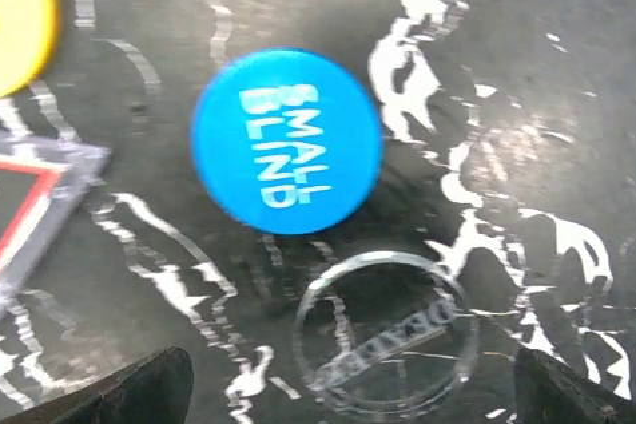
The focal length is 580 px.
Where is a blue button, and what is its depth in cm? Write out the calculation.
Position in the image: (285, 133)
Edge pixels: (191, 141), (381, 141)
Size in pixels = 381 − 191 = 190 px
Physical size ≈ 5.1 cm
Distance = focal length × physical size / size in pixels = 580 × 5.1 / 190 = 15.6 cm
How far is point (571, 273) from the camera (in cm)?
18.4
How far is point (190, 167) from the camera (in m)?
0.164
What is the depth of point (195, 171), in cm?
16.4
